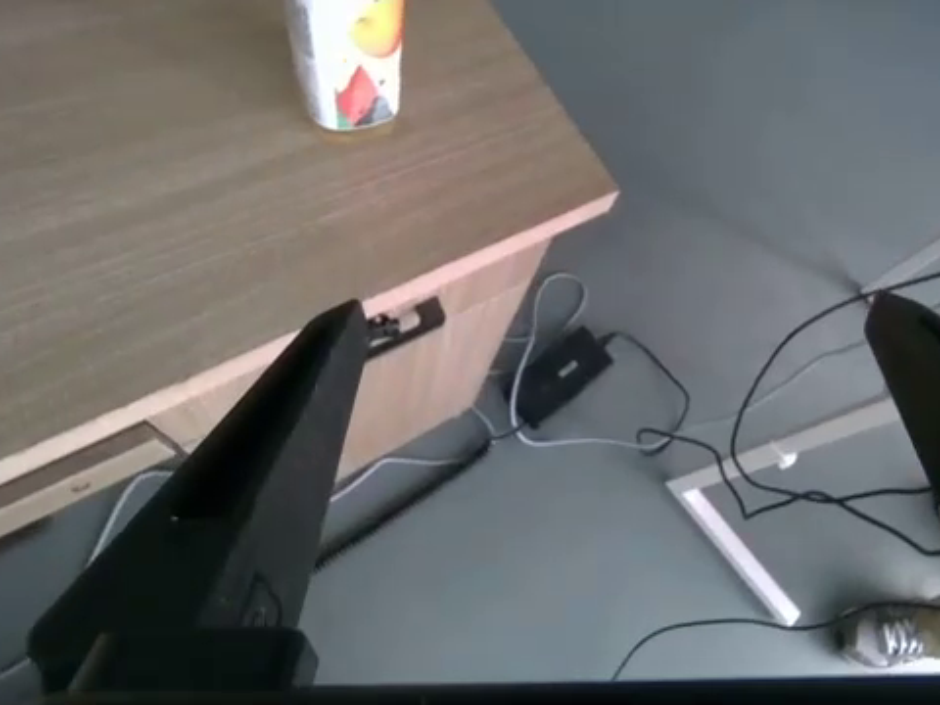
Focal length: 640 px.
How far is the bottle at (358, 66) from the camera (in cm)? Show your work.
True span ~ 6.2 cm
Edges: (296, 66), (400, 66)
Span in the image = 400 - 296 = 104 px
Depth = focal length * true span / span in the image = 640 * 6.2 / 104 = 38.2 cm
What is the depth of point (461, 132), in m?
0.47
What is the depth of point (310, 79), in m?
0.39
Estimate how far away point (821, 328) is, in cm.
154.3
